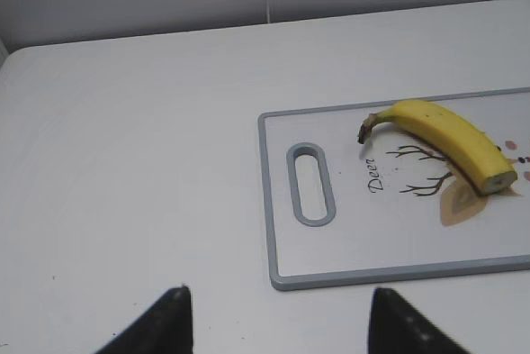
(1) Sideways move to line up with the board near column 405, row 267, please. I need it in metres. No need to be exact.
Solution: For the board near column 405, row 267: 0.11 metres to the right.
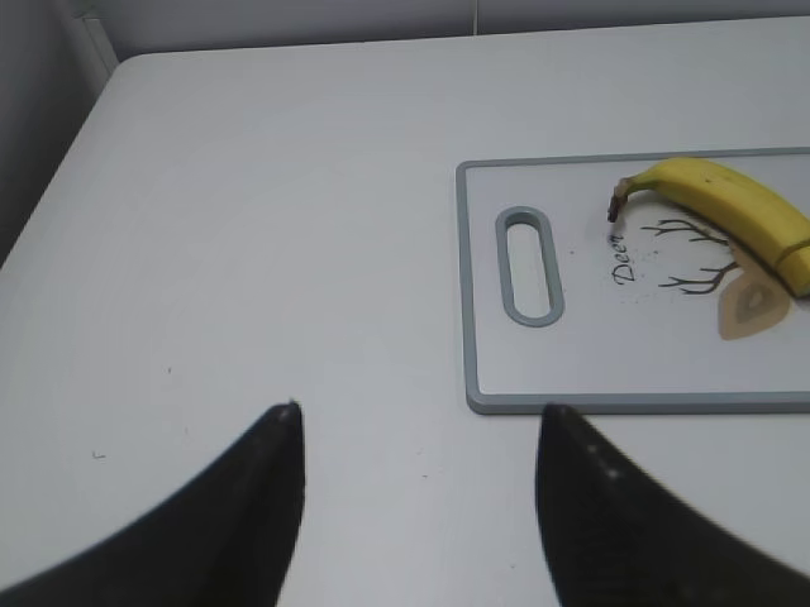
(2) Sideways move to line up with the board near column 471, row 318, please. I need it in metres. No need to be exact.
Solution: For the board near column 471, row 318: 0.04 metres to the right.
